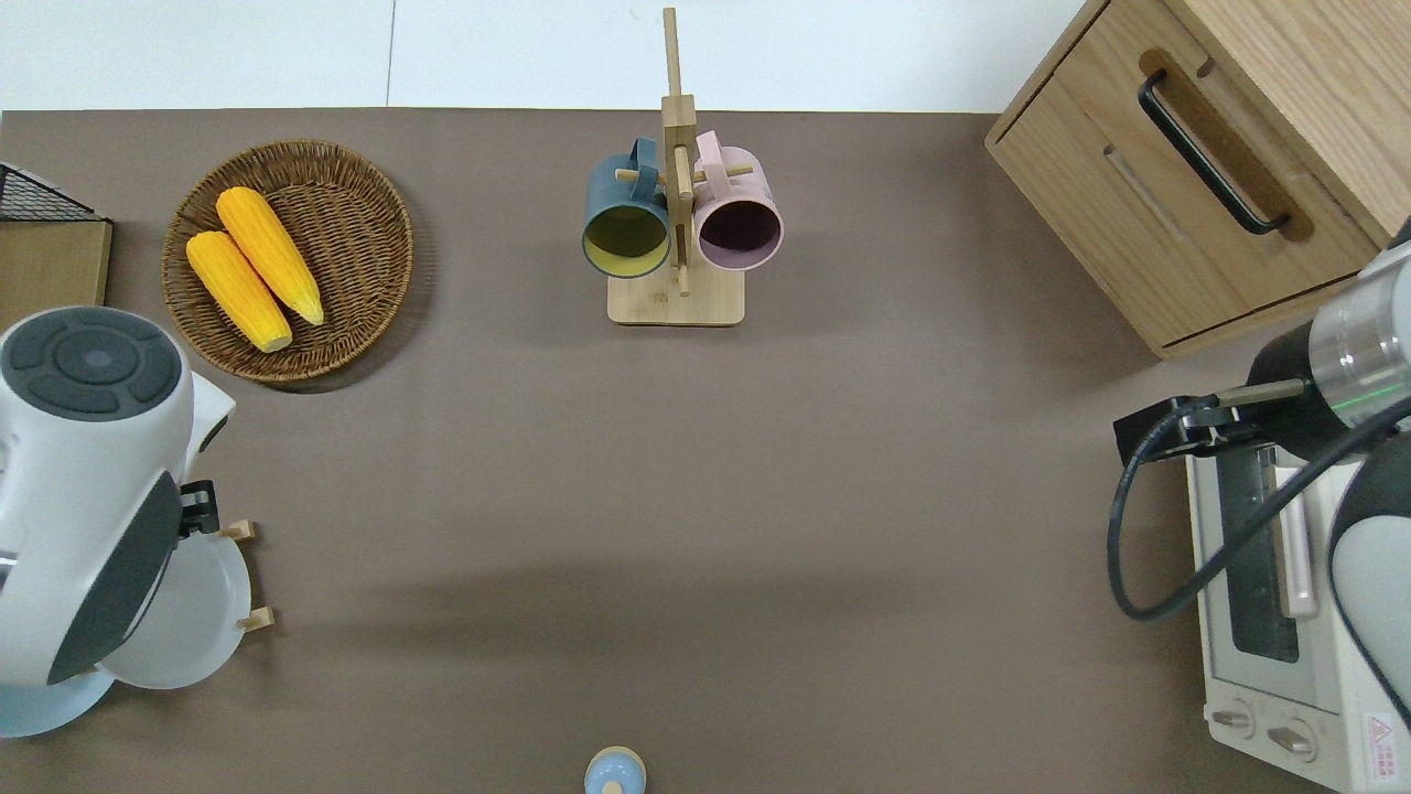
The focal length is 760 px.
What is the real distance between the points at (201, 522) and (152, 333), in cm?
26.8
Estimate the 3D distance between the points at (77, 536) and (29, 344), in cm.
9.0
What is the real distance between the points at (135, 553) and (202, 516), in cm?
23.7
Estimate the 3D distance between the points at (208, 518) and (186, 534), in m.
0.034
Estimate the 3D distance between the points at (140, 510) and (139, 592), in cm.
4.0
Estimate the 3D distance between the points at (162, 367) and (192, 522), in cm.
29.5
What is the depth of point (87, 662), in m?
0.362
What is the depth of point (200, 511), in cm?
57.2
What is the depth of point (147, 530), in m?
0.378
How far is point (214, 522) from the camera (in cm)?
60.1
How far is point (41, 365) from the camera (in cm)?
34.4
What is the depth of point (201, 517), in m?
0.580
